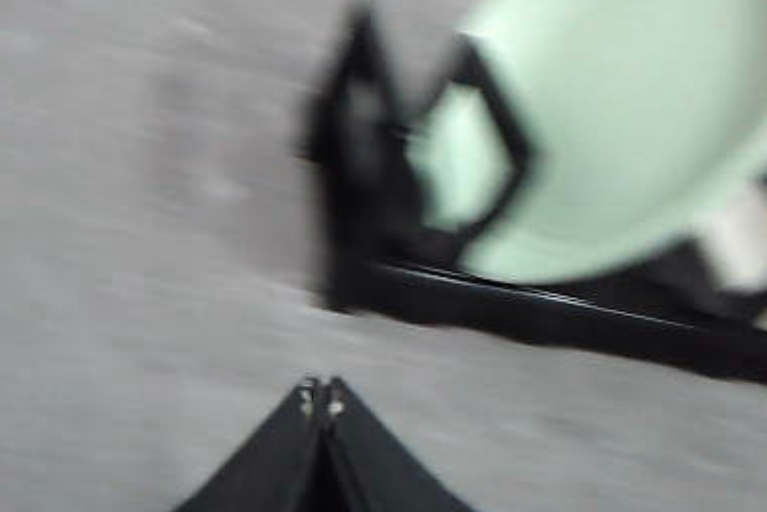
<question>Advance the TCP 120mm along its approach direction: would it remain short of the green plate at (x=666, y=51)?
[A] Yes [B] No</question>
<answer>[A] Yes</answer>
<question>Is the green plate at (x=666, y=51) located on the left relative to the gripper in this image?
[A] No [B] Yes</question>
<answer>[A] No</answer>
